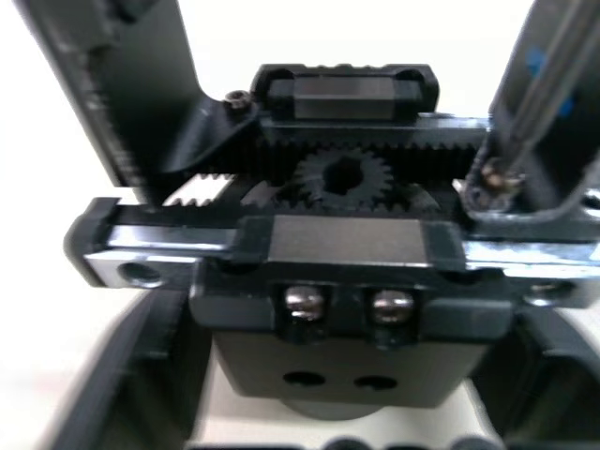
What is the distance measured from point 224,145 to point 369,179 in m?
0.027

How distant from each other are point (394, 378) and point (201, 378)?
0.040 metres

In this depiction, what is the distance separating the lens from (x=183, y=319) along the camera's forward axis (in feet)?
0.225

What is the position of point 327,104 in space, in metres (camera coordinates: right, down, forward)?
(0.006, -0.023, 0.073)

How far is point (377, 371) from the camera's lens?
0.061 m

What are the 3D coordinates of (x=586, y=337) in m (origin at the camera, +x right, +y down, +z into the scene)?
(0.051, 0.020, 0.064)

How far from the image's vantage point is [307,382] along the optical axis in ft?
0.213

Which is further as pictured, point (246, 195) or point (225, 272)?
point (246, 195)

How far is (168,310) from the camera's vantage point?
0.225 feet

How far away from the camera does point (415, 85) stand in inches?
2.91

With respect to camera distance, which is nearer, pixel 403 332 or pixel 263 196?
pixel 403 332

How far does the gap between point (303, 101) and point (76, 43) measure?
0.043m

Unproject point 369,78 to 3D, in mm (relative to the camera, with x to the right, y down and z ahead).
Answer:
(15, -29, 75)

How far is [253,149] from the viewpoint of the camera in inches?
2.86

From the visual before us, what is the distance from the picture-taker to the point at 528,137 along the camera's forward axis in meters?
0.045

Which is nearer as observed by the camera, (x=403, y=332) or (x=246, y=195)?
(x=403, y=332)

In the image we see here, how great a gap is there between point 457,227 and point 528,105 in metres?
0.020

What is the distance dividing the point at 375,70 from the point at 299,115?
0.019 m

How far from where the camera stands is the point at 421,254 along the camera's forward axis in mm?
54

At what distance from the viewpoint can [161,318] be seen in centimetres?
6.7
